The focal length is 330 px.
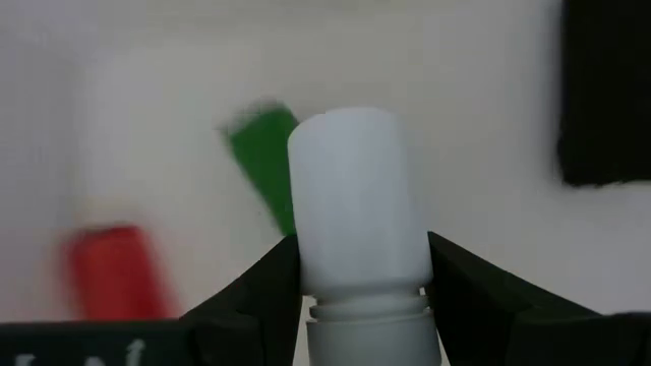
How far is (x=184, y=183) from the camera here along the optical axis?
20.2 centimetres

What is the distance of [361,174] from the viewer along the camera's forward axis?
89 mm

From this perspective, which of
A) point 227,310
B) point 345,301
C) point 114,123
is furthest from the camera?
point 114,123

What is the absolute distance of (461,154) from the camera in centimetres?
18.3

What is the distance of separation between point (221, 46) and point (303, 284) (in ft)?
0.551

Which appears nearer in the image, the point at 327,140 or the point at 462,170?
the point at 327,140

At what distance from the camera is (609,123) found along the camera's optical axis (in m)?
0.172

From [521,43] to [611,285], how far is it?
0.137 meters

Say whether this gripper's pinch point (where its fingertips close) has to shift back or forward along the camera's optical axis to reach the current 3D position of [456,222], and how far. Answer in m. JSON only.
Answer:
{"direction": "forward", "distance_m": 0.072}

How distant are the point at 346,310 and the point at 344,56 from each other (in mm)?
156

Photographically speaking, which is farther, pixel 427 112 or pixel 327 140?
pixel 427 112

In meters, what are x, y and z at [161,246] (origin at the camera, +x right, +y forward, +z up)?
(-0.104, 0.204, -0.037)

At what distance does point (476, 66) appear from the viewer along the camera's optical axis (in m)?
0.184

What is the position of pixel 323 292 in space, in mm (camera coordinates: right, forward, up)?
(-1, 84, -27)

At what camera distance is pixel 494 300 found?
6.4 cm

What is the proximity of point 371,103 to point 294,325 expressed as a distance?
0.139 metres

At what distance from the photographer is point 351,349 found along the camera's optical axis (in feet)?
0.260

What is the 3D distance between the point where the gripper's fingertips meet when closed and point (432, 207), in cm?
8.9

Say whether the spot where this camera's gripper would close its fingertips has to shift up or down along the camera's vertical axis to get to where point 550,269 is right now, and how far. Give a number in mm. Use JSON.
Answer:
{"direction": "down", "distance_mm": 25}

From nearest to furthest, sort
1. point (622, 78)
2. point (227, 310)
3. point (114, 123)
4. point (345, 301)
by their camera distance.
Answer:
point (227, 310), point (345, 301), point (622, 78), point (114, 123)

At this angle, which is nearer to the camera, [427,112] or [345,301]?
[345,301]

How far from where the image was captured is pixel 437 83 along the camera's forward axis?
7.36 inches

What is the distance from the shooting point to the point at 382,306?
81mm

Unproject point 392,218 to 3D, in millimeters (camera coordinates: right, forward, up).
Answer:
(17, 87, -8)

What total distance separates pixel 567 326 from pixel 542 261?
0.494 feet

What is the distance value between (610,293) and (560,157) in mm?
75

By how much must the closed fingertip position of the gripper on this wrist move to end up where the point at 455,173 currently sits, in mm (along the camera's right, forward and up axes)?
(61, 74, 26)
